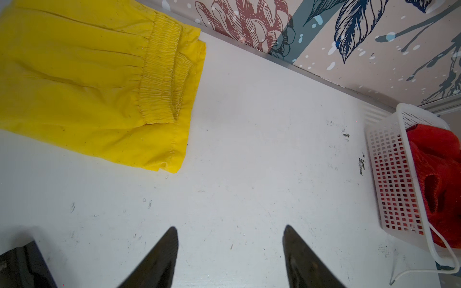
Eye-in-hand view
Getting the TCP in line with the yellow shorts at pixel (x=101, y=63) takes 19.5 centimeters to the left and 7.5 centimeters up.
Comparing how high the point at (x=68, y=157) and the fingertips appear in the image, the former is higher.
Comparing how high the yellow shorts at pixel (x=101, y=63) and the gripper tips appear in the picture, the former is higher.
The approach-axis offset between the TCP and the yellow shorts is 21.6 centimeters.
